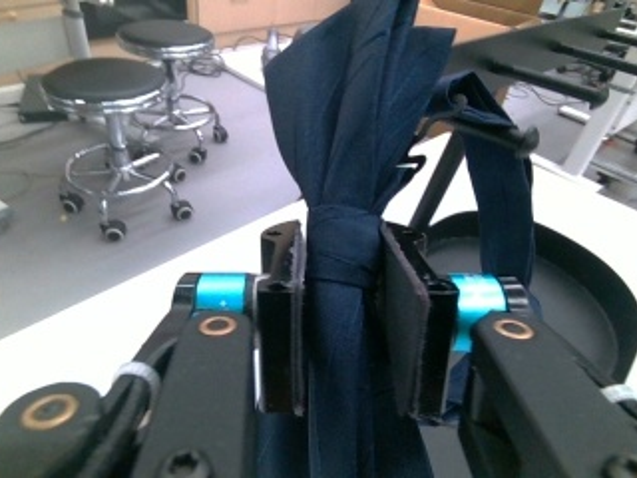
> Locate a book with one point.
not found
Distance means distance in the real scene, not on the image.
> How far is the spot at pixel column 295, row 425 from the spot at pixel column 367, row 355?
21 mm
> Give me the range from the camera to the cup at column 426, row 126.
no cup in this image
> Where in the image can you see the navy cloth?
column 353, row 130
